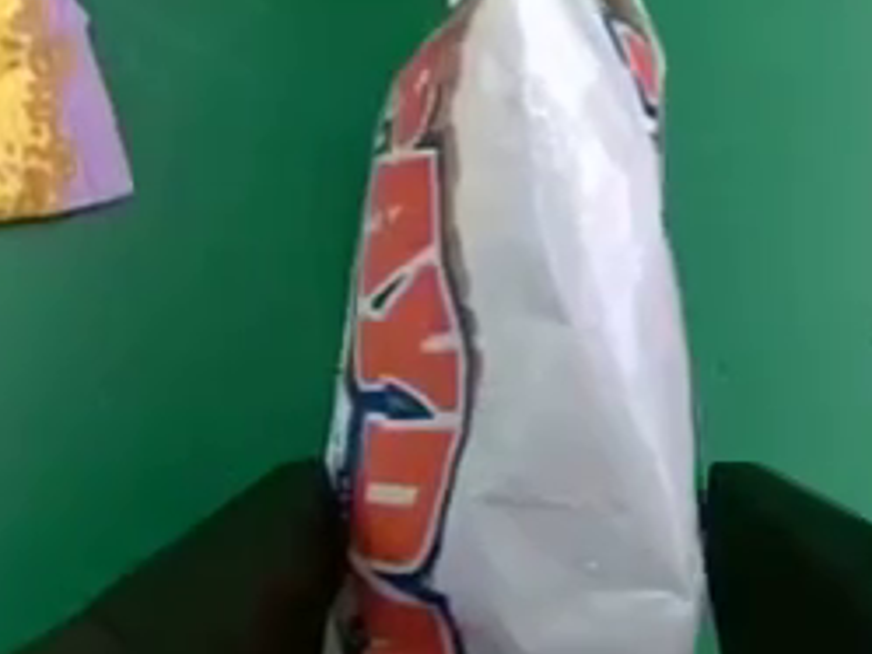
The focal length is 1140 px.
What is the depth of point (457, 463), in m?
0.085
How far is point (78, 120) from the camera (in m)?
0.106
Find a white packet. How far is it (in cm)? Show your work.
Position in the image: (509, 452)
Opposite edges: (353, 317), (688, 374)
Apparent size = sqrt((688 - 353)**2 + (374 - 317)**2) = 340 px
Real size ~ 2.6 cm
Distance = focal length * real size / apparent size = 1140 * 2.6 / 340 = 8.7 cm
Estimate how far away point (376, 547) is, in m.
0.089
